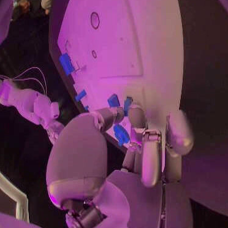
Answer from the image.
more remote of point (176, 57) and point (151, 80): point (151, 80)
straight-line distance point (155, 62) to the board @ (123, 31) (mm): 50
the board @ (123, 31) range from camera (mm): 84
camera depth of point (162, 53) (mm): 74
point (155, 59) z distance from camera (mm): 83
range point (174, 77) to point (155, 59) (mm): 28
